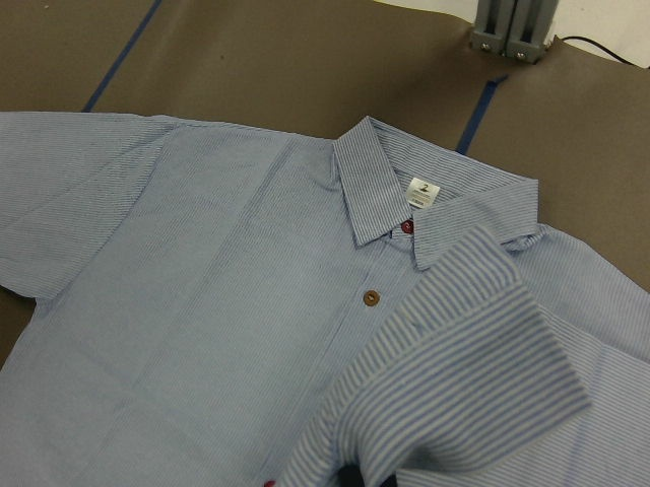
Say whether the point at (493, 41) sits closer to the lens than the point at (453, 287) does.
(A) No
(B) Yes
=> A
Need depth of the point at (532, 67) from the camera.
(A) 744 millimetres
(B) 440 millimetres
(C) 1260 millimetres
=> B
I want to know how far the point at (187, 357) is from the camera.
(A) 1853 millimetres
(B) 411 millimetres
(C) 872 millimetres
=> B
Which has the larger depth value, the point at (361, 67) or the point at (460, 190)?
(A) the point at (361, 67)
(B) the point at (460, 190)
=> A
Camera-to-point at (91, 326) range?
(A) 439 millimetres
(B) 913 millimetres
=> A
